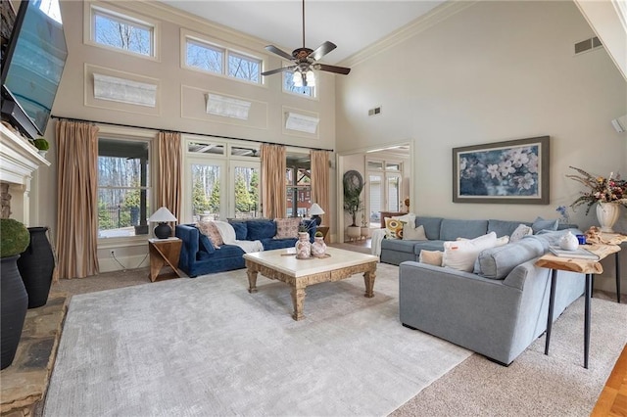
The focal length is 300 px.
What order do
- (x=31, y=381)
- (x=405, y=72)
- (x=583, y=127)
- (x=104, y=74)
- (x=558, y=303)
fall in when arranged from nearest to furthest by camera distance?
(x=31, y=381), (x=558, y=303), (x=583, y=127), (x=104, y=74), (x=405, y=72)

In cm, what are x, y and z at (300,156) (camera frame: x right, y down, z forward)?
(-33, -129, 738)

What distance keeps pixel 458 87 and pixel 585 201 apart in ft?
8.64

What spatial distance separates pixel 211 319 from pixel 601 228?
455 centimetres

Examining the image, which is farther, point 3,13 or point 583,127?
point 583,127

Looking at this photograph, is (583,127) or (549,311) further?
(583,127)

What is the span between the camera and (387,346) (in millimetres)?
2367

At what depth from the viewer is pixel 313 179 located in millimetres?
7367

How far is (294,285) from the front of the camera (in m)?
2.91

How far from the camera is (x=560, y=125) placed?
4.13 m

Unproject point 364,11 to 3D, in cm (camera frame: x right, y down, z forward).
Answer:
(93, -358, 541)

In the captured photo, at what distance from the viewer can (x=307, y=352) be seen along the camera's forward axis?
7.48ft

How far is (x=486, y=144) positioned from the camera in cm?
488

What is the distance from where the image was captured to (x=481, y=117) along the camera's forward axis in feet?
16.3

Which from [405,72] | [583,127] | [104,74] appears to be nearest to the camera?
[583,127]

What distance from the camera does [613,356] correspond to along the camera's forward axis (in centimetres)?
223

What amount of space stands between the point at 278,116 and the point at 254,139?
0.85 metres

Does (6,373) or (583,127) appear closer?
(6,373)

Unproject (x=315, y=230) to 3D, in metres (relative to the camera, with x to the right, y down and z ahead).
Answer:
(0.05, 0.45, 6.12)

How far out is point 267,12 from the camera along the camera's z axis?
5410mm

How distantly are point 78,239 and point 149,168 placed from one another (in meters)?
1.58

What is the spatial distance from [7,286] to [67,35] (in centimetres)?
471

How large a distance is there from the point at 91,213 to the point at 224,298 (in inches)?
114
